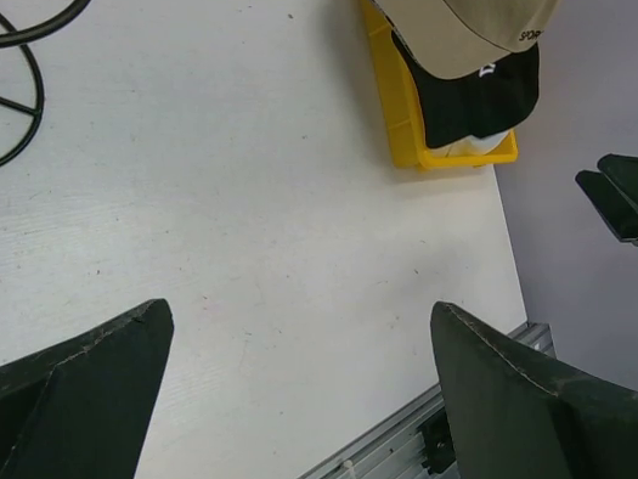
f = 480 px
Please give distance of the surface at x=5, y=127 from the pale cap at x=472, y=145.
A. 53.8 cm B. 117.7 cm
A.
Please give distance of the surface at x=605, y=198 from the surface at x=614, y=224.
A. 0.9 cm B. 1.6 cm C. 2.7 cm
C.
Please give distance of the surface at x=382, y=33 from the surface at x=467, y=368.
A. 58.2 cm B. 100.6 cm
A.
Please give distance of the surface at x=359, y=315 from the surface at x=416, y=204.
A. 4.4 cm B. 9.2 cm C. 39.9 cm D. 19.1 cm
D.
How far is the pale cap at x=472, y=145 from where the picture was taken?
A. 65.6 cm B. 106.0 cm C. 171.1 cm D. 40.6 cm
A.
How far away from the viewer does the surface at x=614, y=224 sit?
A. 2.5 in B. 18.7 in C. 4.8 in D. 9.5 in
B.
